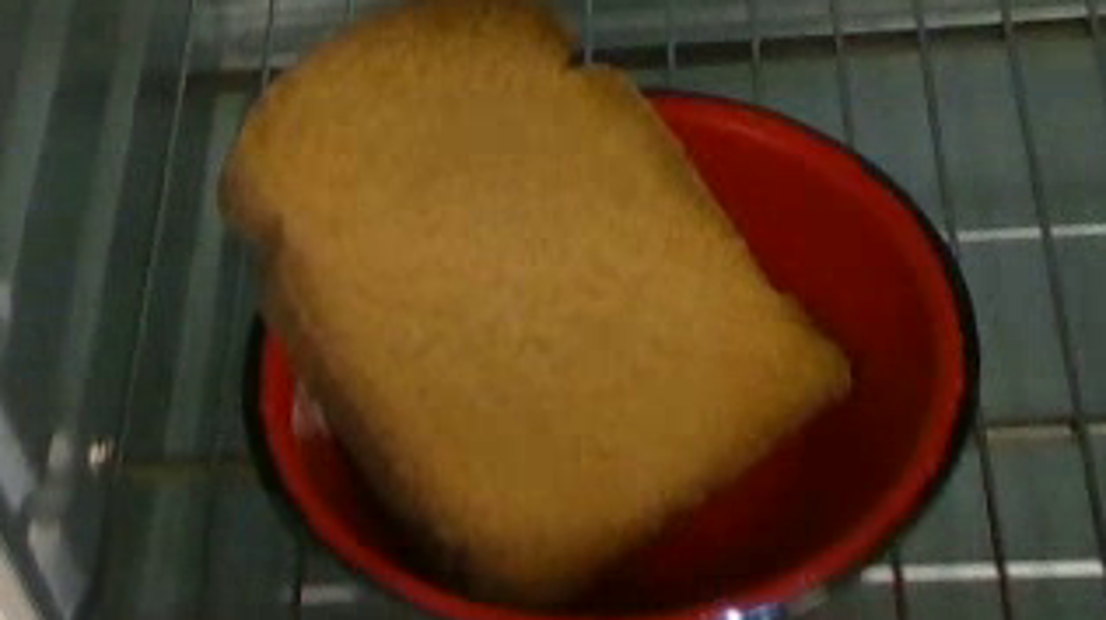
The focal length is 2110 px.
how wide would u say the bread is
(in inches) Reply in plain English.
Approximately 5.1 in.
